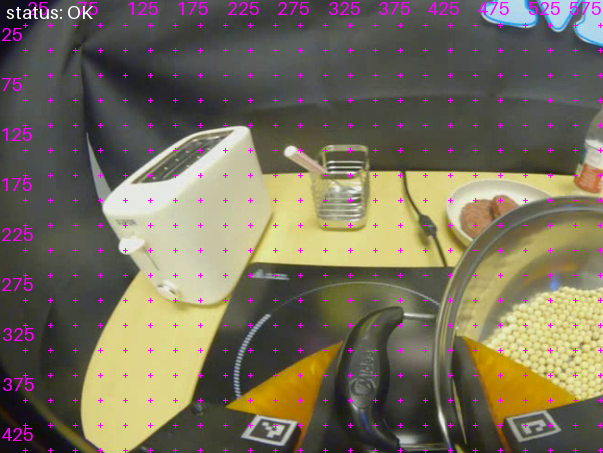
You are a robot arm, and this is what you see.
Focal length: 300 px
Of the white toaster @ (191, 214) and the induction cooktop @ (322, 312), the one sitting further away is the white toaster.
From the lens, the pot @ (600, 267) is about 150 mm away.
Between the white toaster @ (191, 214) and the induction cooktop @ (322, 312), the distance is 183 mm.
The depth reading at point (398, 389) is 179 mm.
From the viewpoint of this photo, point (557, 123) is 388 mm away.
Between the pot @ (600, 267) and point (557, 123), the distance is 446 mm.
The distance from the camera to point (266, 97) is 530 mm.
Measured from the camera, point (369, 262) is 382 mm away.
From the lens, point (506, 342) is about 153 mm away.
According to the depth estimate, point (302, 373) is 121 mm from the camera.
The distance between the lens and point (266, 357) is 236 mm.
